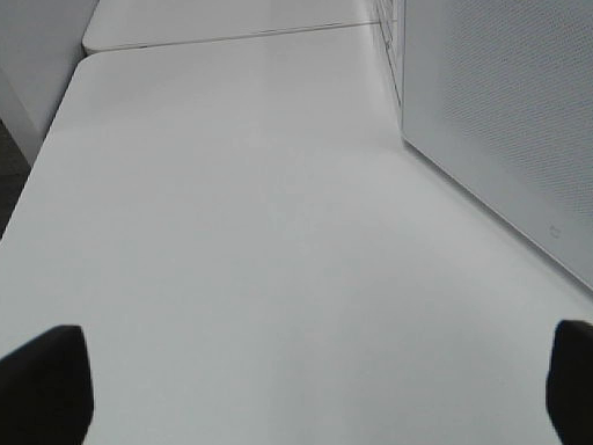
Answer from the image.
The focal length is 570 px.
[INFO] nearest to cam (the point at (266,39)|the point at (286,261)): point at (286,261)
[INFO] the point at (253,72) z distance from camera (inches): 25.6
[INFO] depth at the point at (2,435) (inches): 3.6
